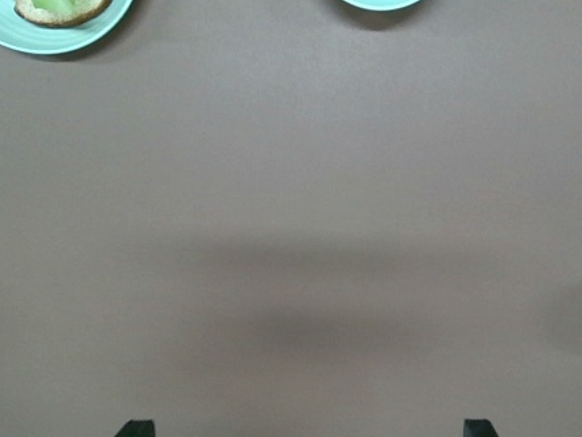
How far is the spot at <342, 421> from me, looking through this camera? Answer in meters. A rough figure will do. 0.58 m
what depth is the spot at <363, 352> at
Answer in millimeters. 564 mm
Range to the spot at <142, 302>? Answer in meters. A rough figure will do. 0.58 m
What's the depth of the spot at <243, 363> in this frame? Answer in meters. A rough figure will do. 0.58 m
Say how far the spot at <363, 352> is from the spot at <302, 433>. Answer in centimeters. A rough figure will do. 12 cm
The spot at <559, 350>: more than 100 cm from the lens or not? no
